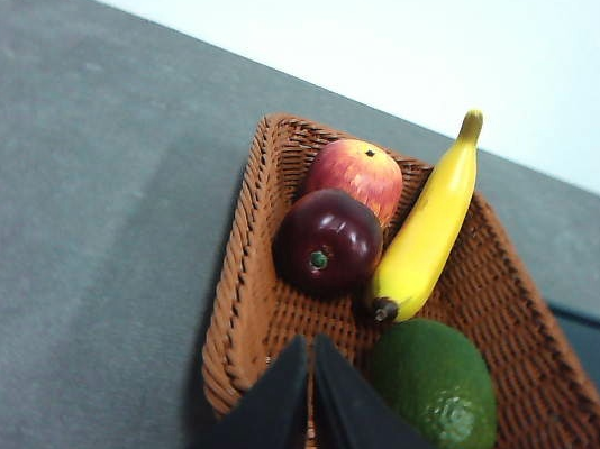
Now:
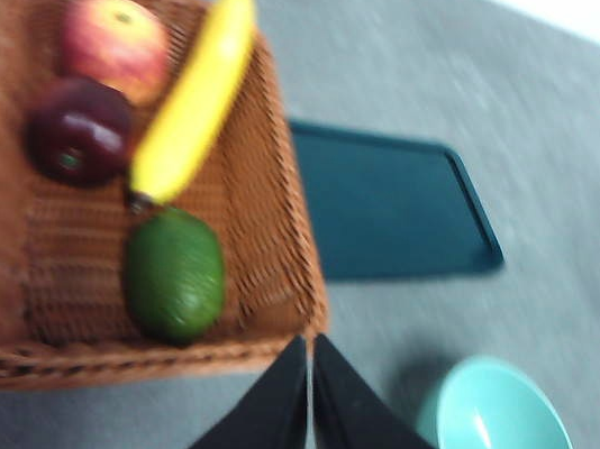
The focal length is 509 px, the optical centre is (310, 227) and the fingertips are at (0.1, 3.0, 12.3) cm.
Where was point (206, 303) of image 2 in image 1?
[483, 419]
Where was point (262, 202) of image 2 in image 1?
[506, 338]
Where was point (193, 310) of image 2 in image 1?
[470, 423]
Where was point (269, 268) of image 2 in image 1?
[530, 415]
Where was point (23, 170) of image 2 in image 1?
[270, 272]
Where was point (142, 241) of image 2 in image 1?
[396, 341]
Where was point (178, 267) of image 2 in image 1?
[449, 369]
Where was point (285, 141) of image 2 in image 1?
[525, 276]
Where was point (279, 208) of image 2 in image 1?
[531, 342]
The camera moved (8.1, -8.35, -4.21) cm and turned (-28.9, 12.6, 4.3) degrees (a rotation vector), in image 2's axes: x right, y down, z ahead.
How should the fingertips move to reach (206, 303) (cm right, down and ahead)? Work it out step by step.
Same point in image 1: (483, 419)
Lens distortion: small
With the camera's turn undone = (483, 419) rotated by (28.9, -12.6, -4.3) degrees = (361, 142)
Shift in y = 142 - 303 = -161 px
Pixels from centre = 142 - 227 = -85 px
Depth = (focal length · move down - pixels from centre · move ahead) / shift = (509 · (-8.35) - (-85) · (-4.21)) / (-161) = (-4250.15 - 357.85) / (-161) = -4608 / (-161) = 28.6 cm
Right of the camera = (x - centre x) · depth / focal length = (206 - 310) · 28.6 / 509 = -5.8 cm
Down from the camera = (y - centre y) · depth / focal length = (303 - 227) · 28.6 / 509 = 4.3 cm
Offset = (right, down, depth) - fingertips = (-5.8, 4.3, 28.6) - (0.1, 3.0, 12.3) = (-5.9, 1.3, 16.3) cm
Between the fingers? no
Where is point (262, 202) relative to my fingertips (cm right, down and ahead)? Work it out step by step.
Same point in image 1: (506, 338)
Lens distortion: small
With the camera's turn undone = (506, 338) rotated by (28.9, -12.6, -4.3) degrees = (385, 65)
Shift in y = 65 - 202 = -137 px
Pixels from centre = 65 - 227 = -162 px
Depth = (focal length · move down - pixels from centre · move ahead) / shift = (509 · (-8.35) - (-162) · (-4.21)) / (-137) = (-4250.15 - 682.02) / (-137) = -4932.17 / (-137) = 36.0 cm
Right of the camera = (x - centre x) · depth / focal length = (262 - 310) · 36.0 / 509 = -3.4 cm
Down from the camera = (y - centre y) · depth / focal length = (202 - 227) · 36.0 / 509 = -1.8 cm
Offset = (right, down, depth) - fingertips = (-3.4, -1.8, 36.0) - (0.1, 3.0, 12.3) = (-3.5, -4.8, 23.7) cm
Between the fingers? no
